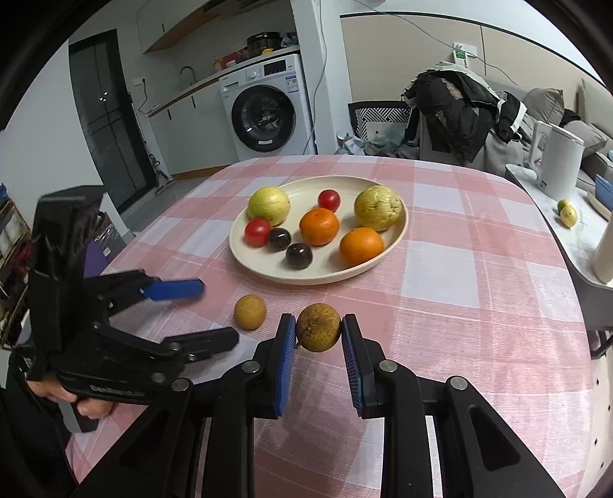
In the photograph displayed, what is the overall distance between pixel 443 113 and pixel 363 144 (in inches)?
28.14

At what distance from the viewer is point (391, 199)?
0.22 m

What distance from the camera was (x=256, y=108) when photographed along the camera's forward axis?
4.325 feet

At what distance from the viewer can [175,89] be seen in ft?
5.72

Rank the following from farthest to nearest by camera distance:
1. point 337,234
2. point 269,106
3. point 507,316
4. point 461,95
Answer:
point 269,106 > point 461,95 > point 337,234 > point 507,316

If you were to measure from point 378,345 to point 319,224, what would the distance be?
0.516 feet

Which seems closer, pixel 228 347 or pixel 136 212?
pixel 228 347

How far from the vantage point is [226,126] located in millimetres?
1547

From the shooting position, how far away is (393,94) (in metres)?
1.34

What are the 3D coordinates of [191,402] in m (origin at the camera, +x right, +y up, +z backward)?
(-0.042, -0.045, -0.060)

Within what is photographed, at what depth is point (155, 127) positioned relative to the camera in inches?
68.40

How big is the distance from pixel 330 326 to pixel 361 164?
1.245ft

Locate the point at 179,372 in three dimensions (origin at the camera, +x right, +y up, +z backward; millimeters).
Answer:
(-81, -62, -110)

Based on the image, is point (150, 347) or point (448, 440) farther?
point (150, 347)

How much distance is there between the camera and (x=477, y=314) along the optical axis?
162 millimetres

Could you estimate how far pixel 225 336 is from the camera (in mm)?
150

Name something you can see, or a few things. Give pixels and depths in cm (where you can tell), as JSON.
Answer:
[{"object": "cream plate", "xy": [398, 229]}, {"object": "white kettle", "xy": [557, 161]}, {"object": "round table", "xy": [478, 290], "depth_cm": 17.8}, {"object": "washing machine", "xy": [264, 111], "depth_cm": 134.9}, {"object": "small brown fruit", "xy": [250, 311], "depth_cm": 17.6}]

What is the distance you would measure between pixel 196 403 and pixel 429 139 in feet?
3.81
